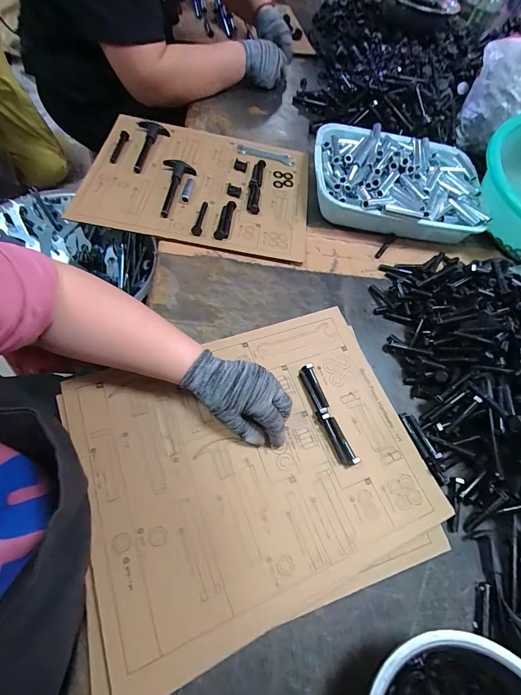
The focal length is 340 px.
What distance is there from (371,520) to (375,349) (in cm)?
23.3

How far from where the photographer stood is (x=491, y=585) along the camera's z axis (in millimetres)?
374

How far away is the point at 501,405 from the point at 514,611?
217mm

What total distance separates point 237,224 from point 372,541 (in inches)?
19.44

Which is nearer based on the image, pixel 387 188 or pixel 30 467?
pixel 30 467

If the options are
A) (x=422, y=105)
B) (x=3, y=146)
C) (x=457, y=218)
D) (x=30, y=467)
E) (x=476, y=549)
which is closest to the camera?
(x=30, y=467)

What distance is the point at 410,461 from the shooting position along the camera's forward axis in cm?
42.1

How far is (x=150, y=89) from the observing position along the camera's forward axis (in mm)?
822

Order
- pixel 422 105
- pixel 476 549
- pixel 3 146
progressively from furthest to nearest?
pixel 3 146 → pixel 422 105 → pixel 476 549

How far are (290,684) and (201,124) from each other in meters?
0.899

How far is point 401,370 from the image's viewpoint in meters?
0.495

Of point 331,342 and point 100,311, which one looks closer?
point 100,311

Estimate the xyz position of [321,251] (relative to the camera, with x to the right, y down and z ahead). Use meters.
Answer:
(0.105, -0.166, 0.587)

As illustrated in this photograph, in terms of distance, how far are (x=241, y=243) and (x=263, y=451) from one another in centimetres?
33.4

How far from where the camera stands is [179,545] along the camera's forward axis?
34.3 cm

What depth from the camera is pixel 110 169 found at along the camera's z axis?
604 millimetres

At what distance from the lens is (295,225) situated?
59.0 centimetres

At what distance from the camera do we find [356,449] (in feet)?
1.374

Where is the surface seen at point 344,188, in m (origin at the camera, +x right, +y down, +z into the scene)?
(0.147, -0.278, 0.595)

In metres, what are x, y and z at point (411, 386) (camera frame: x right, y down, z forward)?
(0.216, 0.056, 0.486)

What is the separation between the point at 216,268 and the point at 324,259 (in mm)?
186

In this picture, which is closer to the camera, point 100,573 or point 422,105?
point 100,573

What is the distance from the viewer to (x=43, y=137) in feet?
5.361
